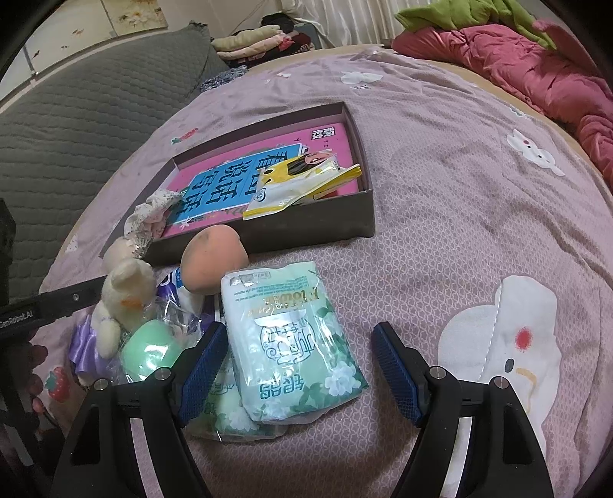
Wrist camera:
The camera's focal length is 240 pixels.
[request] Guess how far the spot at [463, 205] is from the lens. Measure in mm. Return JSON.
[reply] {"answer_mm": 152}
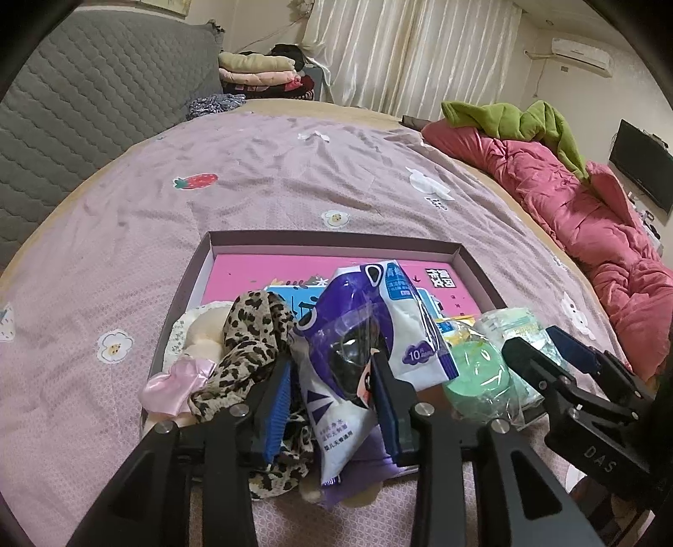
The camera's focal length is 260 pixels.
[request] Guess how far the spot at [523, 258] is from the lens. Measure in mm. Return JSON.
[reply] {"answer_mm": 346}
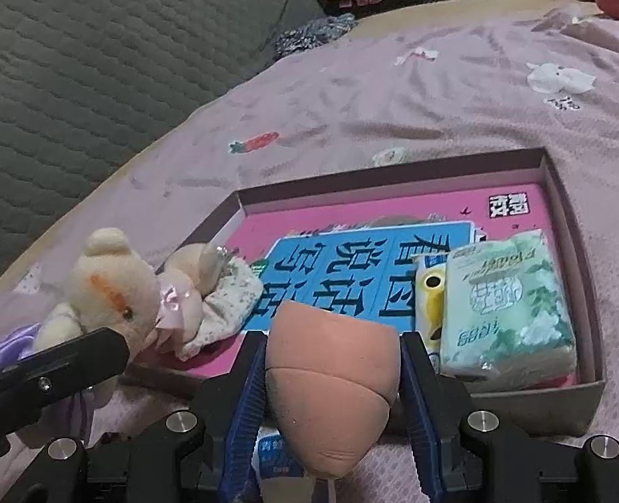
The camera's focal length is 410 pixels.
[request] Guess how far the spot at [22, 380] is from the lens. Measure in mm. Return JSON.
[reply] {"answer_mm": 108}
